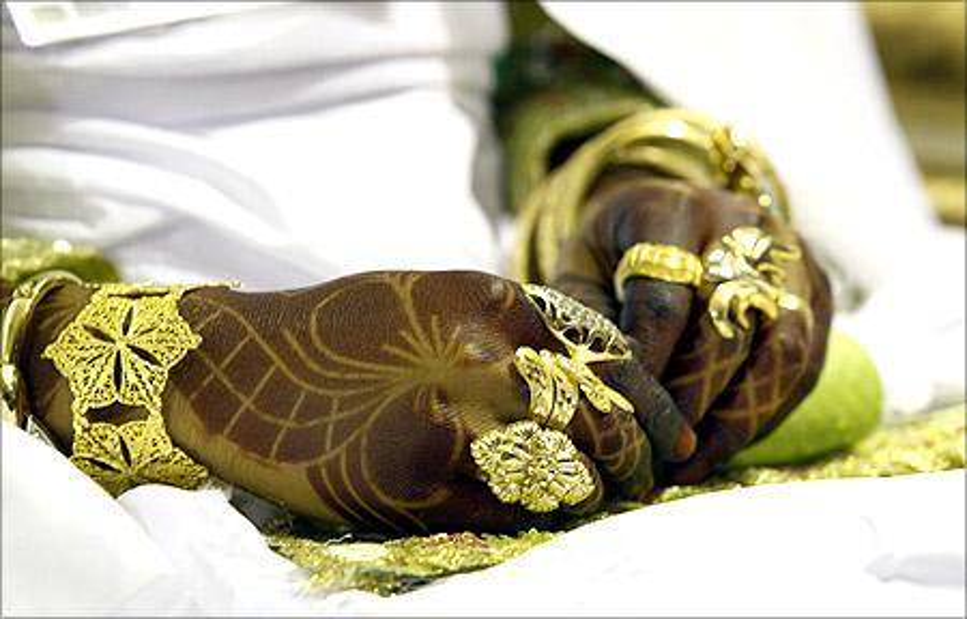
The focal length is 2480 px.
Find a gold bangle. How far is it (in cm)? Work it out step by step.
Pixel: (650, 151)
Endpoints: (518, 218), (751, 140)
Size in the image = √((751 - 518)² + (218 - 140)²) = 246 px
Physical size ≈ 7.3 cm
Distance from the camera = focal length × physical size / size in the image = 2480 × 7.3 / 246 = 73.6 cm
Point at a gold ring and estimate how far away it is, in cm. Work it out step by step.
Pixel: (531, 467)
Endpoints: (471, 443), (594, 488)
Size in the image = √((594 - 471)² + (488 - 443)²) = 131 px
Physical size ≈ 3.1 cm
Distance from the camera = focal length × physical size / size in the image = 2480 × 3.1 / 131 = 58.7 cm
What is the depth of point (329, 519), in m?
0.59
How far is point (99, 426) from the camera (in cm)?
59.1
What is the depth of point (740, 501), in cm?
56.6
